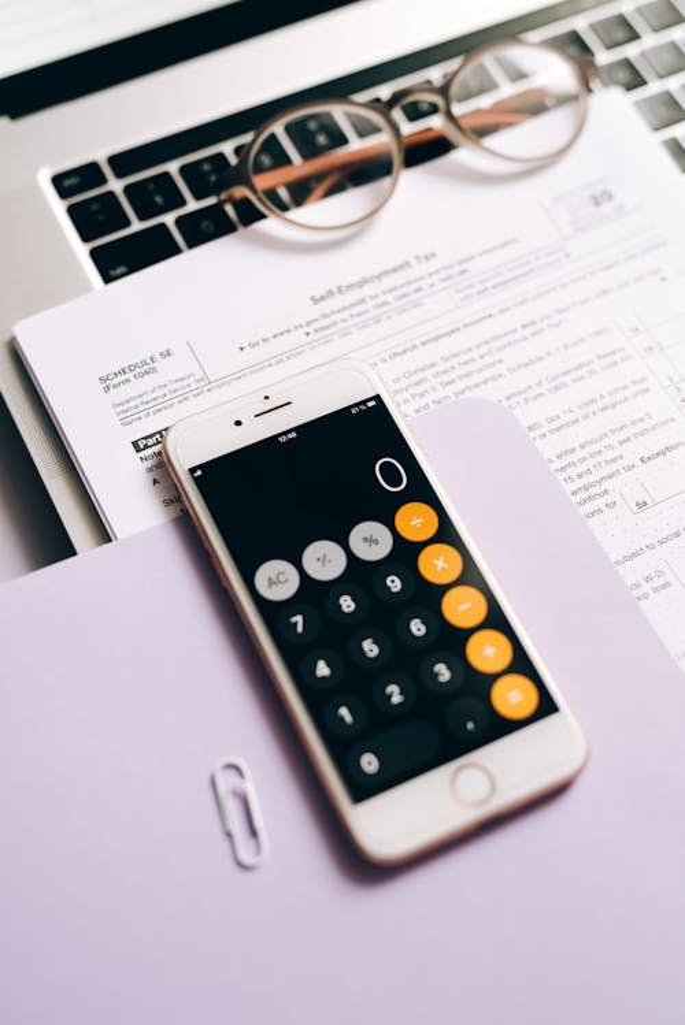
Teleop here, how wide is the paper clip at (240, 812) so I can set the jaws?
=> Roughly 0.009 meters.
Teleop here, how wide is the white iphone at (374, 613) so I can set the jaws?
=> Roughly 0.059 meters.
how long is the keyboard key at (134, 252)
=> Roughly 0.025 meters.
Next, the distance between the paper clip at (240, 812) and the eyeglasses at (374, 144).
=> Roughly 0.214 meters.
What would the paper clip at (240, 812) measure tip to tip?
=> Roughly 0.027 meters.
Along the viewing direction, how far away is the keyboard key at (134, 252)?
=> Roughly 0.376 meters.
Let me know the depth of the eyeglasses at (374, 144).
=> Roughly 0.393 meters.
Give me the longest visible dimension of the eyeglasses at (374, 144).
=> Roughly 0.123 meters.
